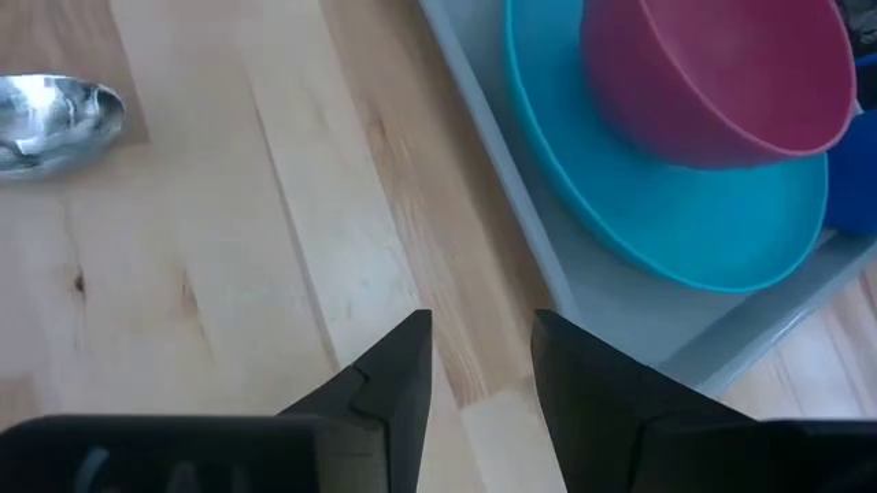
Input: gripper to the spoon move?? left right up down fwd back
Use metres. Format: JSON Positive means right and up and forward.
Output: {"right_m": -0.141, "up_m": 0.047, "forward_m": 0.064}
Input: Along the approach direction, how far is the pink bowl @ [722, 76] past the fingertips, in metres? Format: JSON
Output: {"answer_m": 0.197}
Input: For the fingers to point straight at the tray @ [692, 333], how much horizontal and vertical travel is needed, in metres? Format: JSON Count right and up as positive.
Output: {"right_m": 0.142, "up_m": -0.086}
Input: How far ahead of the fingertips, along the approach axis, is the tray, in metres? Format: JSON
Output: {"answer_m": 0.138}
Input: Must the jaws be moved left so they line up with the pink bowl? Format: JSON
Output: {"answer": false}
